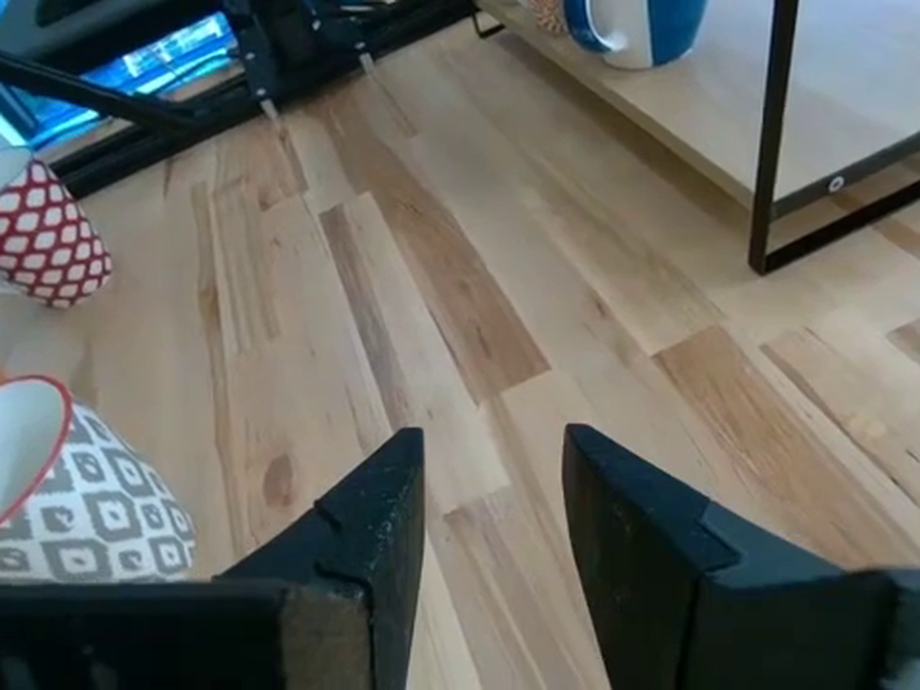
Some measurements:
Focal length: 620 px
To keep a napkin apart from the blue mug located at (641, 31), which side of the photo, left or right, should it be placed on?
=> Left.
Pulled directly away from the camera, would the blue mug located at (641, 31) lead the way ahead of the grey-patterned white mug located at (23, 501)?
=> Yes.
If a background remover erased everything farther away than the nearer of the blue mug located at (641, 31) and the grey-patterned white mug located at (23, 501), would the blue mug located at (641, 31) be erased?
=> Yes.
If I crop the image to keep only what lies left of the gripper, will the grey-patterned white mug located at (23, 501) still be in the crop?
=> Yes.
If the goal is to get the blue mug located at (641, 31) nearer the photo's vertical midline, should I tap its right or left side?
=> Right.
